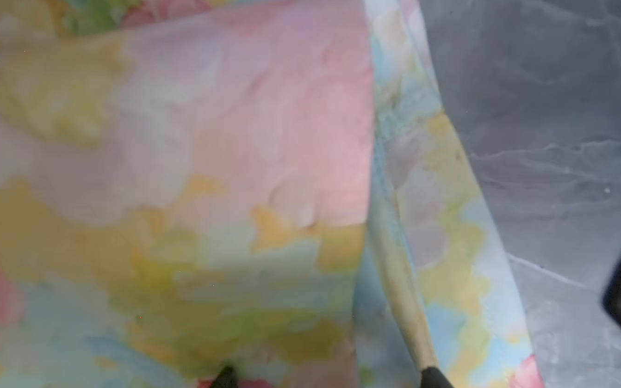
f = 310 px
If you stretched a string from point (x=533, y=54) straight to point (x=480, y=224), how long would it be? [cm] Around 5.3 centimetres.
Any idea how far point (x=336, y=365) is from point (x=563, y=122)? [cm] Around 10.1 centimetres.
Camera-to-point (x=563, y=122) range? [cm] Around 9.5 centimetres.
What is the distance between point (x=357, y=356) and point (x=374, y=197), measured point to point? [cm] Around 4.5 centimetres.
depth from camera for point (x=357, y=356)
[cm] Around 9.0 centimetres.
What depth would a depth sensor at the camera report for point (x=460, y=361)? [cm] Around 9.5 centimetres.
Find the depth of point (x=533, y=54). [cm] Around 9.4 centimetres.
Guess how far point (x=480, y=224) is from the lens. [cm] Around 9.1 centimetres.
